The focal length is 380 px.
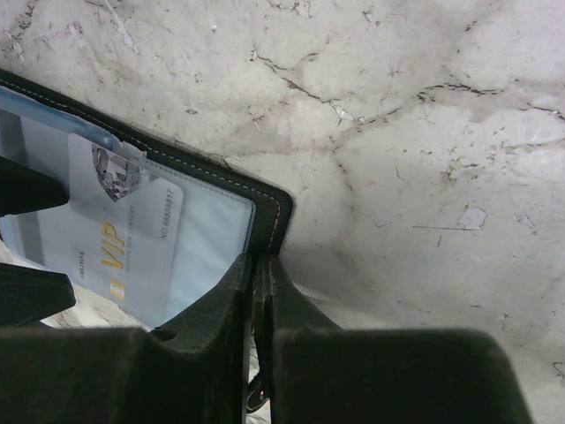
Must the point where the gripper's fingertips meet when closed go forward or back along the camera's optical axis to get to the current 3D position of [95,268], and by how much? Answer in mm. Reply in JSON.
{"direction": "forward", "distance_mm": 34}

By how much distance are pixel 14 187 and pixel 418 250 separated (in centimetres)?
15.8

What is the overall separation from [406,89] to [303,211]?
5.2 cm

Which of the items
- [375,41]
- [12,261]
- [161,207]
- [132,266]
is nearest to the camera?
[375,41]

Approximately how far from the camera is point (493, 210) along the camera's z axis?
11.0 cm

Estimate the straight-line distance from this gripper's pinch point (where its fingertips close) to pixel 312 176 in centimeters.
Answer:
4.3

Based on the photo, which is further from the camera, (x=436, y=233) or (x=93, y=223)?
(x=93, y=223)

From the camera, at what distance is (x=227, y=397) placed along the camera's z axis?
2.71 inches

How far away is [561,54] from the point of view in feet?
0.291

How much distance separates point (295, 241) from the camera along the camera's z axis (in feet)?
0.466

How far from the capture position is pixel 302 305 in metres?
0.092

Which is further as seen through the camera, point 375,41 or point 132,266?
point 132,266

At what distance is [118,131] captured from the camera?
0.146 meters

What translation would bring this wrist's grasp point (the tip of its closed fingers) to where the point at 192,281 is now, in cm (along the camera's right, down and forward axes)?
(-2.9, 1.0, 1.4)

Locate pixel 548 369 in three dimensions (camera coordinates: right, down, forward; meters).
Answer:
(0.089, 0.052, 0.127)

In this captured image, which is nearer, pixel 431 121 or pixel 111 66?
pixel 431 121

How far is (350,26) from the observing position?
102 mm

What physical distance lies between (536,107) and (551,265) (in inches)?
1.85

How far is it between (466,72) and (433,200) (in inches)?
1.45

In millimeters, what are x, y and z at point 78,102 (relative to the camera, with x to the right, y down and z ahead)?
(-82, -44, 151)

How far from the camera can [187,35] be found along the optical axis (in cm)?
12.1

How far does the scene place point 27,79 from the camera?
0.513 feet

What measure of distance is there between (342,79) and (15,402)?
0.103m

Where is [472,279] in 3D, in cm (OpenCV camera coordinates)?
(6.1, 2.2, 12.2)

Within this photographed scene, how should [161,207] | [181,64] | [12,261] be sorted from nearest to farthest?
[181,64] → [161,207] → [12,261]

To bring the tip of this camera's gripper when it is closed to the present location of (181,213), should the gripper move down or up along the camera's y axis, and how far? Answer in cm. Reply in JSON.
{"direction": "up", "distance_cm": 1.9}

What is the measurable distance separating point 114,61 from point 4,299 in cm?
8.8
